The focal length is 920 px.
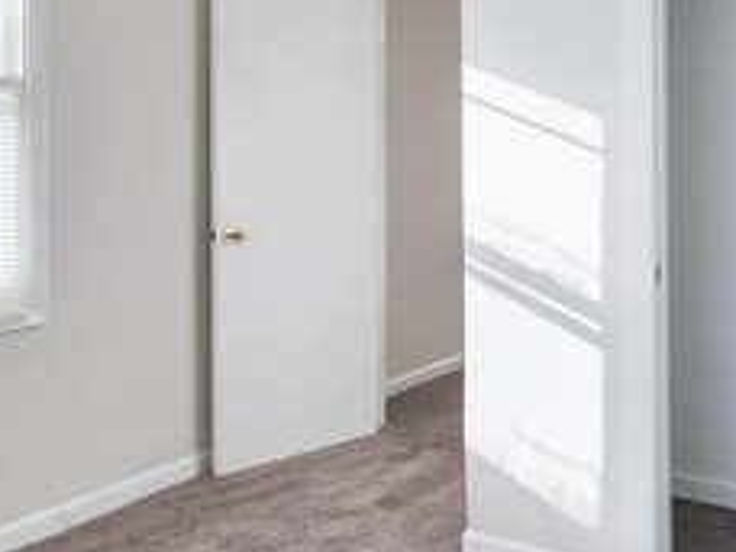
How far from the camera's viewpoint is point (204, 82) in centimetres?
363

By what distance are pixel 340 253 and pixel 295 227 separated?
279 millimetres

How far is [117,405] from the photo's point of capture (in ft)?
11.2

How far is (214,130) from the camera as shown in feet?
11.8

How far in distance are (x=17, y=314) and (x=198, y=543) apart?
941 mm

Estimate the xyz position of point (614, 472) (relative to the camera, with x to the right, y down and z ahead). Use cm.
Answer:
(70, 54, 268)

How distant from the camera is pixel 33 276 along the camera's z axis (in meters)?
3.06

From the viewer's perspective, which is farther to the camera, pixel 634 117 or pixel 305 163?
pixel 305 163

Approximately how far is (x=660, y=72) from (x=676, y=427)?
1536 millimetres

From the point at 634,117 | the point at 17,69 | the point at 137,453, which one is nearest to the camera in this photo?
the point at 634,117

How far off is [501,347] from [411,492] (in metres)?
0.90

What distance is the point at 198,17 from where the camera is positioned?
357 cm

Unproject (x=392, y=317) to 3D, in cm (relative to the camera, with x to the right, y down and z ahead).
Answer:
(13, 20, 493)

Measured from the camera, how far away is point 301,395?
3.96 m

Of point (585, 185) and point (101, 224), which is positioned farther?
point (101, 224)

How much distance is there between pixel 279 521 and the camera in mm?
3259

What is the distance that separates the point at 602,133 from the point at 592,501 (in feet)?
3.47

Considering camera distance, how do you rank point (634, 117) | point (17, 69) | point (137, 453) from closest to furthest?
point (634, 117)
point (17, 69)
point (137, 453)

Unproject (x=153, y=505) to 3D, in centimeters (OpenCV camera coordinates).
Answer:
(-77, 80, 345)

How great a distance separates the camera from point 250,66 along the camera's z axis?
3.64 meters

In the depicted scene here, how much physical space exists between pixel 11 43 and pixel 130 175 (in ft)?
2.14

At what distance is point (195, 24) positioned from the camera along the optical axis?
3.55m

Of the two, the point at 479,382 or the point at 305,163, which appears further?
the point at 305,163
